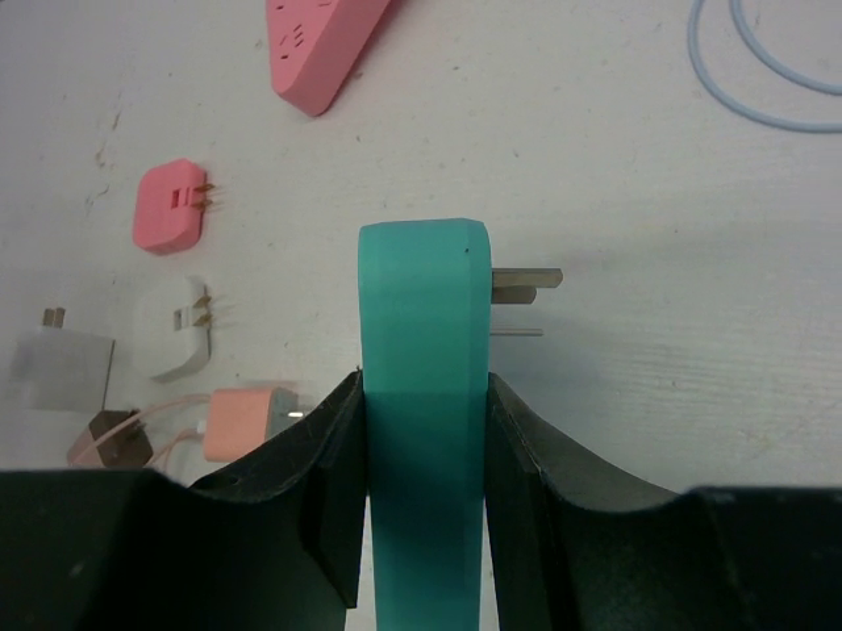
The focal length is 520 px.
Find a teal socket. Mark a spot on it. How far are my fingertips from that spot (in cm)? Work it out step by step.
Where the fingertips would meet: pixel (426, 386), depth: about 14.9 cm
Teal socket: pixel (421, 395), depth: about 12.1 cm
Forward = object depth - fingertip depth = 12.1 - 14.9 = -2.8 cm
Right of the fingertips: about -0.1 cm
Down from the fingertips: about -0.1 cm
Total distance = sqrt(forward^2 + right^2 + down^2) = sqrt((-2.8)^2 + (-0.1)^2 + (-0.1)^2) = 2.8 cm
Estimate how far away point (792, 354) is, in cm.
20.6
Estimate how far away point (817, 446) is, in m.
0.20
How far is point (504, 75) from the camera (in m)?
0.29
